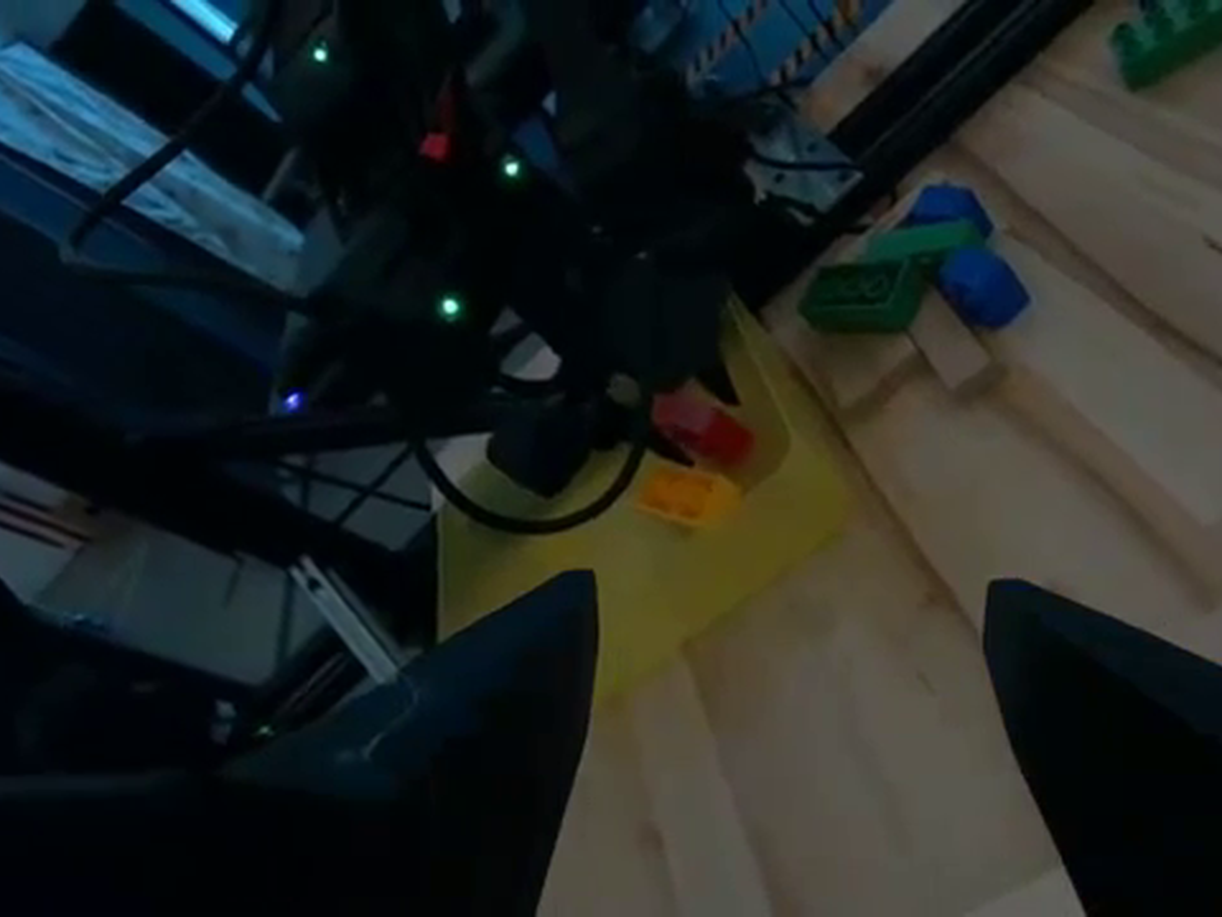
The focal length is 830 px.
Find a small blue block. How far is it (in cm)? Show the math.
Pixel: (978, 281)
Edge pixels: (950, 255), (1012, 317)
Size in pixels = √((1012 − 950)² + (317 − 255)²) = 88 px
Real size ≈ 4.3 cm
Depth = focal length × real size / size in pixels = 830 × 4.3 / 88 = 40.6 cm
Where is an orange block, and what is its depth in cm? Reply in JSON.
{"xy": [691, 497], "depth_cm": 47.9}
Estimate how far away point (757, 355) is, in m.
0.445
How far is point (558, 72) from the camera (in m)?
0.431
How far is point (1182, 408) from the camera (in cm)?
33.9
